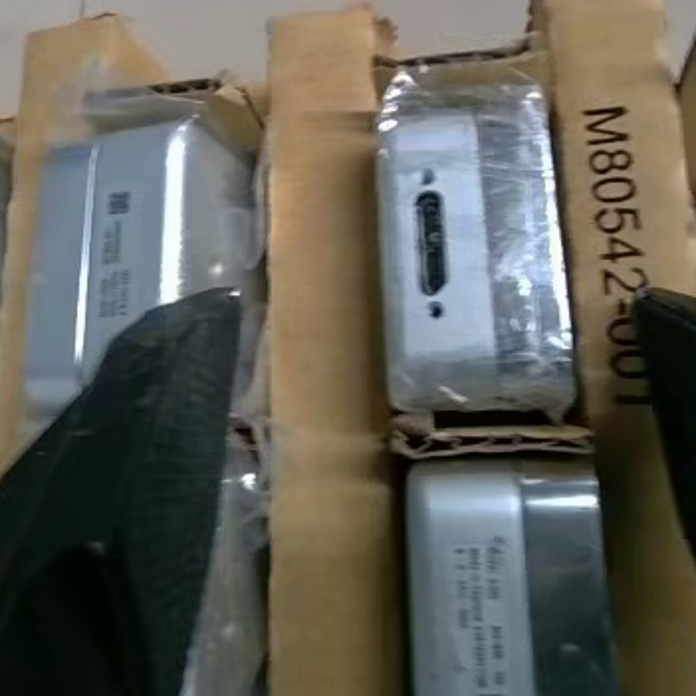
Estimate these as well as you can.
Any idea how wide the cameras is? Answer in metres.
0.023 m.
Can you tell how far the cameras is from the camera?
A) 0.099 m
B) 0.070 m
A) 0.099 m
